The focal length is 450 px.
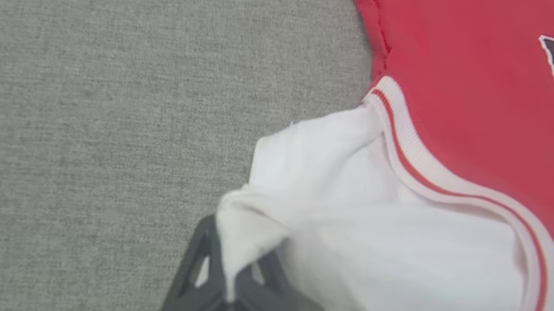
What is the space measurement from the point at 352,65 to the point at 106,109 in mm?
109

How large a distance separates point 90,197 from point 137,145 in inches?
1.03

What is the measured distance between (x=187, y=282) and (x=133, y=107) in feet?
0.352

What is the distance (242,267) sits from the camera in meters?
0.081

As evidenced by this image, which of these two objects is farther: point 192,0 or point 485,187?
point 192,0

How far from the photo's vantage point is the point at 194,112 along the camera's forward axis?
17.6cm

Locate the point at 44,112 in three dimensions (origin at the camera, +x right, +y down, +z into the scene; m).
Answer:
(-0.087, -0.016, 0.163)

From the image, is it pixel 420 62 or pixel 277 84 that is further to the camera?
pixel 420 62

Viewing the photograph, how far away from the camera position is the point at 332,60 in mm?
207

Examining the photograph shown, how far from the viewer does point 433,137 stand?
188mm

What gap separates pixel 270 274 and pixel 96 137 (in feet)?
0.349

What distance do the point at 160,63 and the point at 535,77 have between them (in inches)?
7.05

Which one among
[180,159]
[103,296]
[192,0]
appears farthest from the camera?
[192,0]

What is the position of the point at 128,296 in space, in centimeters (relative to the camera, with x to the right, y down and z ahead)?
(-4.7, 4.5, 13.5)

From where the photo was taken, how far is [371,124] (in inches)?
7.26

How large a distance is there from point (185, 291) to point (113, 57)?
13.4cm

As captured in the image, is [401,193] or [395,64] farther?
[395,64]

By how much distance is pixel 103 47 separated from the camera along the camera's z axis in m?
0.186

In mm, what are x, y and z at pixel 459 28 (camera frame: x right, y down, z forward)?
(93, -64, 237)

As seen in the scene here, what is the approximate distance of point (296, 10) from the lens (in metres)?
0.222

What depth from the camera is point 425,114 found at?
0.194 metres

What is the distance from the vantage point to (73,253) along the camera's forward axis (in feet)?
0.453

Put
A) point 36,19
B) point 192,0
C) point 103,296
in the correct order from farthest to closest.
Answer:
point 192,0 → point 36,19 → point 103,296
